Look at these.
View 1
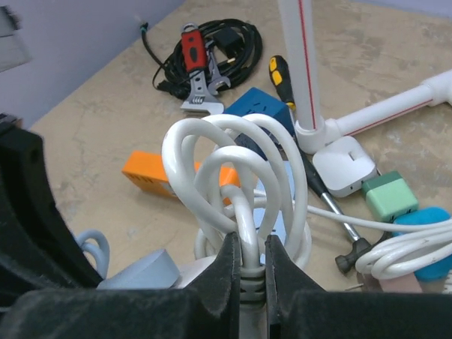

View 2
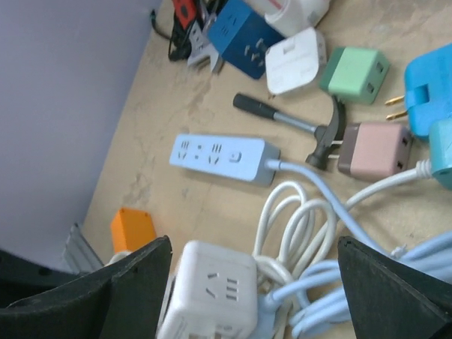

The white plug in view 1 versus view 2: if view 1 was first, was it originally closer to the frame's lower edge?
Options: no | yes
yes
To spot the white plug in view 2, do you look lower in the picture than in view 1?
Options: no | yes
no
